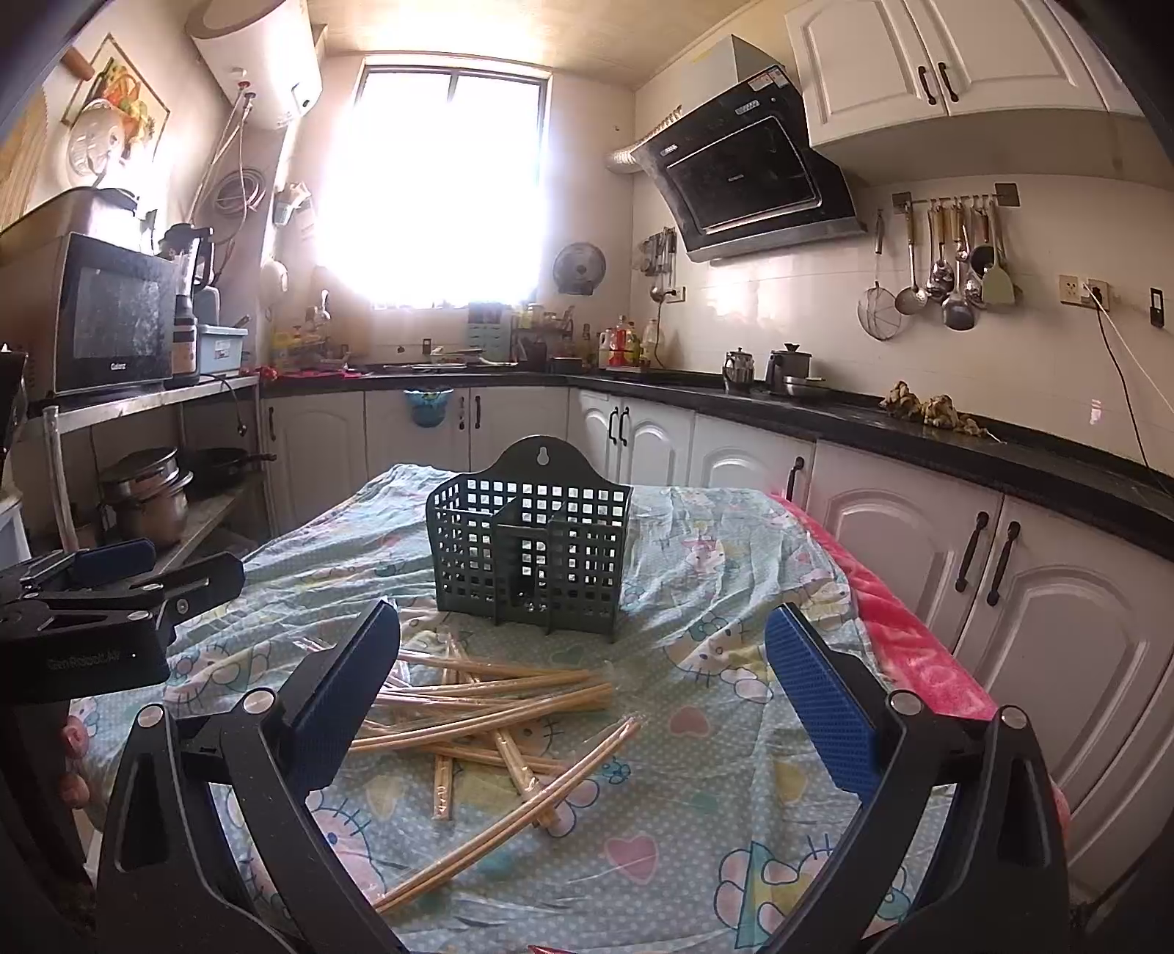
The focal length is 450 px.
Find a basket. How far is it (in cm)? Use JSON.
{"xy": [527, 538], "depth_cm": 37.2}
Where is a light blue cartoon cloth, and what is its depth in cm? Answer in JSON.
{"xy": [698, 836], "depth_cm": 18.3}
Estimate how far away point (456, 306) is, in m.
2.078
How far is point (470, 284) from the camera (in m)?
2.106
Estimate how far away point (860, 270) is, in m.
1.094
